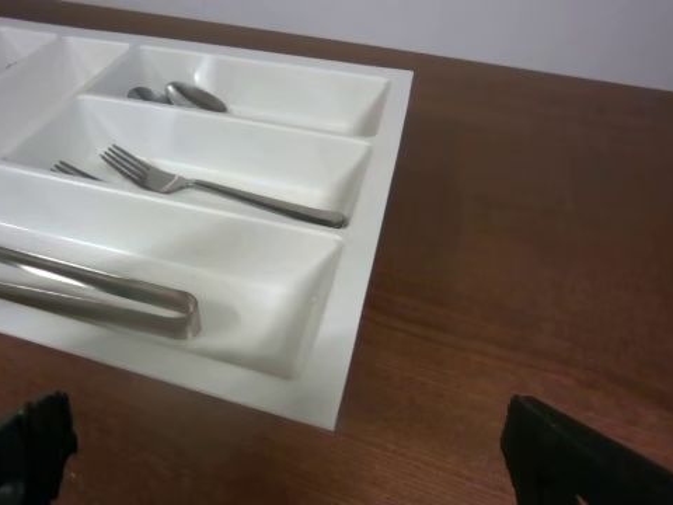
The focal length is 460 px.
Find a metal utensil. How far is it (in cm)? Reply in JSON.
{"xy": [188, 96], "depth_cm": 41.0}
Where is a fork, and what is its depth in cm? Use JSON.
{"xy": [143, 174], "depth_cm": 35.0}
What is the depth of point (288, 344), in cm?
25.5
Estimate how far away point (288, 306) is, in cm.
27.2
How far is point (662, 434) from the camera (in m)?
0.226
